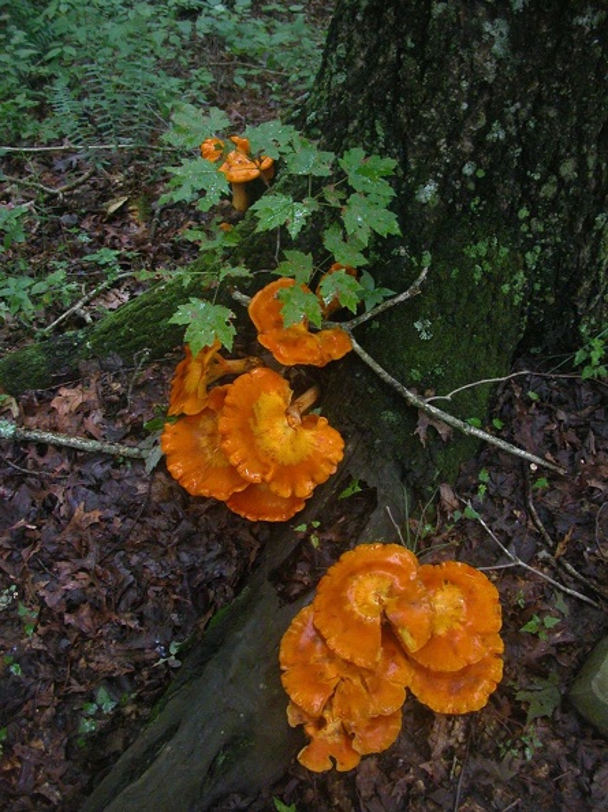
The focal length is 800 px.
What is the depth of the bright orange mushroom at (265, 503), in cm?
133.5
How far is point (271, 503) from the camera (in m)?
1.315
